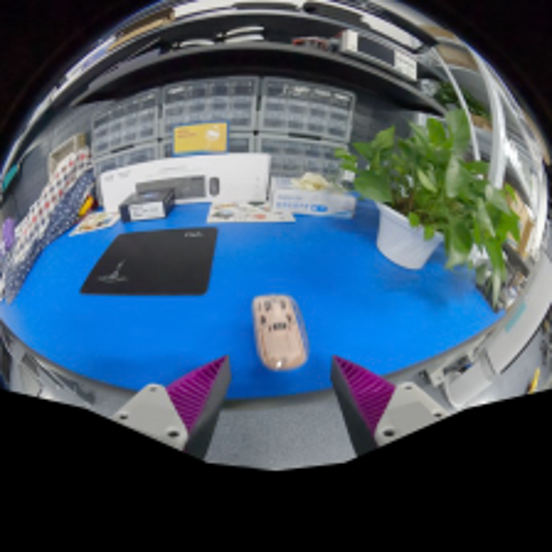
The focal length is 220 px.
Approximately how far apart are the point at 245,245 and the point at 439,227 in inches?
15.02

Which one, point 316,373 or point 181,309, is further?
point 181,309

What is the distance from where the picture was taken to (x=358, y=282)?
0.352 meters

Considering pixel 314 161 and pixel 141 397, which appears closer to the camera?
pixel 141 397

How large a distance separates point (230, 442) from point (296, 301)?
2.886ft

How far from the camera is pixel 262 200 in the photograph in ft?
1.934

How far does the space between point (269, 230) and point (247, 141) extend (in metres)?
0.300

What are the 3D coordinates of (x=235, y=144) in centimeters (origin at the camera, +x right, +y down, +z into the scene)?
(-11.8, -37.6, 52.8)

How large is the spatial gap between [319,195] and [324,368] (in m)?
0.429

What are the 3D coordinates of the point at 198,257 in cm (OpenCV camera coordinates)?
(-13.8, -3.1, 36.4)

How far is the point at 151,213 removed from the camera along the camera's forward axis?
0.468 metres

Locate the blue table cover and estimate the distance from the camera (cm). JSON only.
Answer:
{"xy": [346, 272], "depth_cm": 37.1}

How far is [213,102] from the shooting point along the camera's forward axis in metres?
0.432

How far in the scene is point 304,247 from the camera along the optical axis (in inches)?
16.60

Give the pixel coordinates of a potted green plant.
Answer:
(434, 186)

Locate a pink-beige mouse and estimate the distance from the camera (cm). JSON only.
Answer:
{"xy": [279, 331], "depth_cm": 23.8}

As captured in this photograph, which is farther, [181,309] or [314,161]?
[314,161]

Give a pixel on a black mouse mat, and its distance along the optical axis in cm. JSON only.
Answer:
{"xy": [151, 259], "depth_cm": 34.8}

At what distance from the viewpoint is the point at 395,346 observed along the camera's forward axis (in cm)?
25.2

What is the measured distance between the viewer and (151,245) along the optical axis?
1.265 feet

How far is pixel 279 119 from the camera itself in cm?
49.6
